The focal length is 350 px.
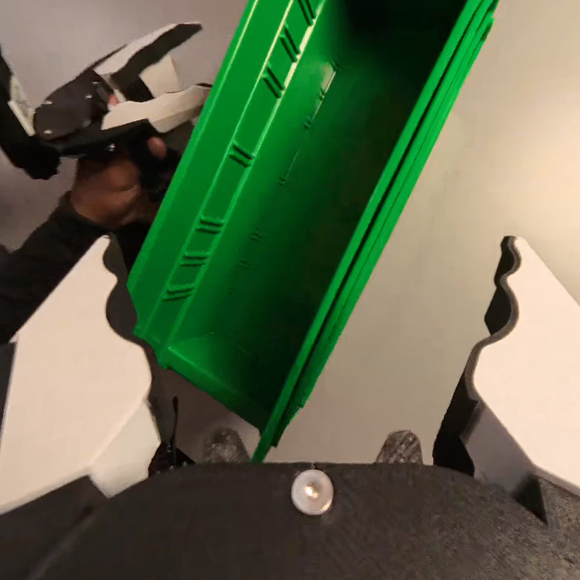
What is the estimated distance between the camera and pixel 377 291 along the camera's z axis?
12.72 inches

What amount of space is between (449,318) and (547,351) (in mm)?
242

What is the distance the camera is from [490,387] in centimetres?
7.0

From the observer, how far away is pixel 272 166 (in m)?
0.231

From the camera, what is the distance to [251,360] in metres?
0.255

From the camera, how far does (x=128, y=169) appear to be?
311 millimetres

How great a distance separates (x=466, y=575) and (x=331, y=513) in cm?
1.8

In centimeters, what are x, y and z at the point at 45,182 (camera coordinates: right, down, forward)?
(-31.1, -14.2, 45.9)

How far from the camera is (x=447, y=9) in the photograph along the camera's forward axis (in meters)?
0.187

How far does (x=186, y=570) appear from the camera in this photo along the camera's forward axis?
0.048 m

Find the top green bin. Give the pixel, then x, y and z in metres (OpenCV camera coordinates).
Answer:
(348,106), at (0.042, -0.130, 0.231)

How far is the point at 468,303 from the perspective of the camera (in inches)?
11.72

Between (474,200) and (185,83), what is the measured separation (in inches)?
13.22

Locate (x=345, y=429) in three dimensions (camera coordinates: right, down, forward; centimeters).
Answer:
(5.5, 12.8, 34.3)

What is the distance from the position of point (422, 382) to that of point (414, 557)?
11.45 inches
